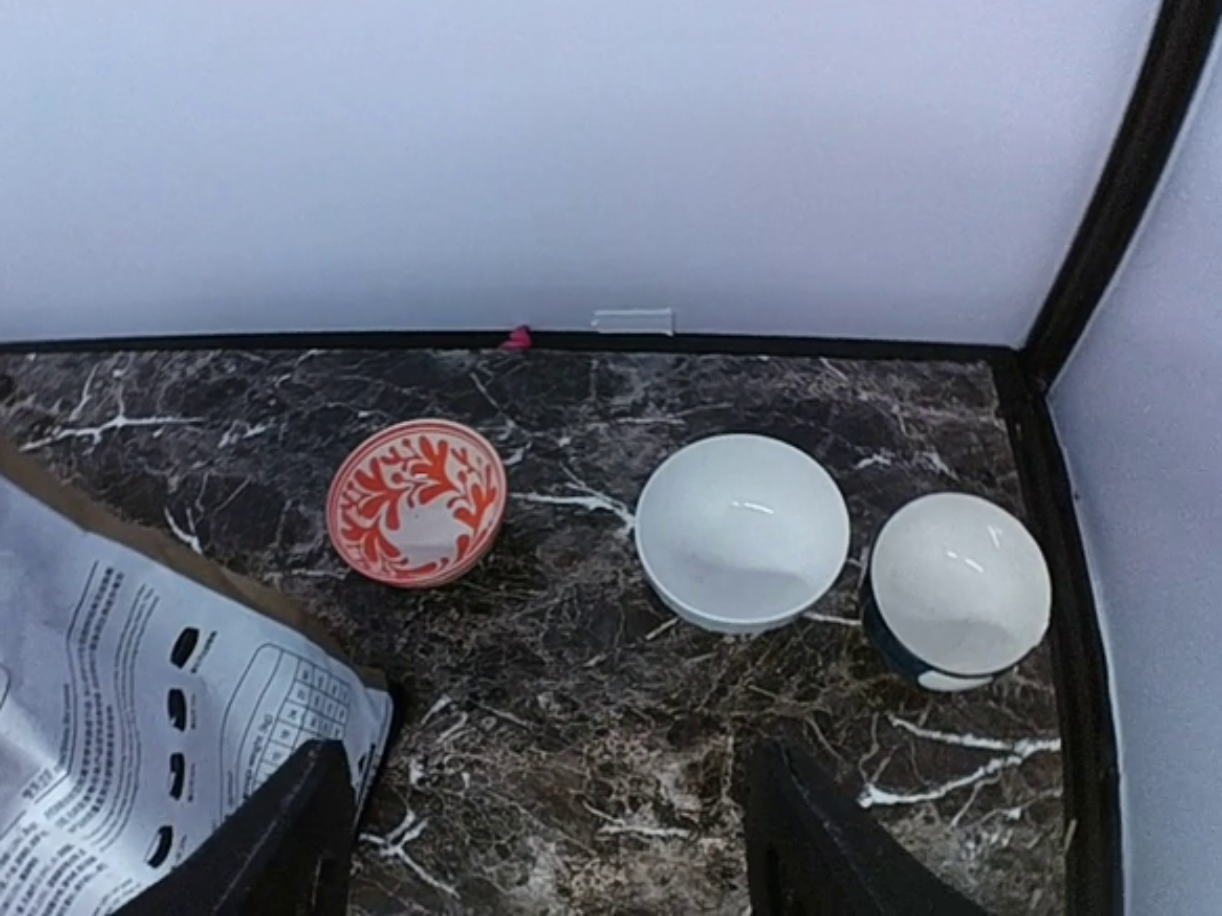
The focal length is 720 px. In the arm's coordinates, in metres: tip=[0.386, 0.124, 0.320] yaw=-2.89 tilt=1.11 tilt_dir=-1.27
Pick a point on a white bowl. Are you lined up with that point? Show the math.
White bowl: at (740, 518)
Where the gripper would land if lowered vertically: (618, 863)
Offset right in the picture ≈ 0.084 m
Offset up in the picture ≈ 0.191 m
Picture right, in the arm's axes = (cos(yaw), sin(yaw)) = (cos(-2.89), sin(-2.89)) = (-0.969, -0.249)
Picture up, in the arm's axes = (-sin(yaw), cos(yaw)) = (0.249, -0.969)
Move = offset right × picture right + offset up × picture up = 0.084 × (-0.969, -0.249) + 0.191 × (0.249, -0.969) = (-0.034, -0.206) m
Target = tip + move = (0.386, 0.124) + (-0.034, -0.206) = (0.352, -0.082) m
Length of the move = √((-0.034)² + (-0.206)²) = 0.209 m
Lined up (within 0.02 m)? 0.209 ≥ 0.02, so no
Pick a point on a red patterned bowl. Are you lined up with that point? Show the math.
Red patterned bowl: at (420, 495)
Where the gripper would land if lowered vertically: (618, 863)
Offset right in the picture ≈ -0.121 m
Offset up in the picture ≈ 0.233 m
Picture right, in the arm's axes = (cos(yaw), sin(yaw)) = (cos(-2.89), sin(-2.89)) = (-0.969, -0.249)
Picture up, in the arm's axes = (-sin(yaw), cos(yaw)) = (0.249, -0.969)
Move = offset right × picture right + offset up × picture up = -0.121 × (-0.969, -0.249) + 0.233 × (0.249, -0.969) = (0.175, -0.196) m
Target = tip + move = (0.386, 0.124) + (0.175, -0.196) = (0.561, -0.072) m
Length of the move = √(0.175² + (-0.196)²) = 0.263 m
Lined up (within 0.02 m)? 0.263 ≥ 0.02, so no
